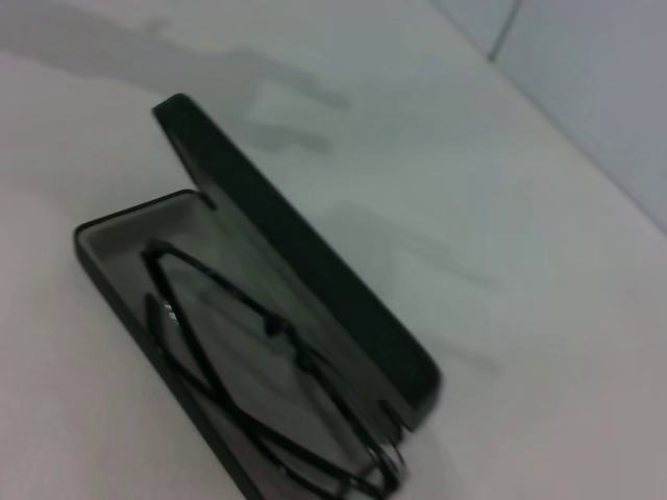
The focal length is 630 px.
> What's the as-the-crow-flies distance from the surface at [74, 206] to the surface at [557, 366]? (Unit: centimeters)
Around 25.0 cm.
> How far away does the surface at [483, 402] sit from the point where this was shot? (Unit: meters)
The surface at [483, 402] sits about 0.297 m away.
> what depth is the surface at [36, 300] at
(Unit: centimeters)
Depth: 26.1 cm.
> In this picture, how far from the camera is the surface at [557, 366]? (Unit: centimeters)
Depth: 32.6 cm.
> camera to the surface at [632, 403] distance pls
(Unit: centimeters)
32.5 cm.
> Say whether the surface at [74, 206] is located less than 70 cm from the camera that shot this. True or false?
True
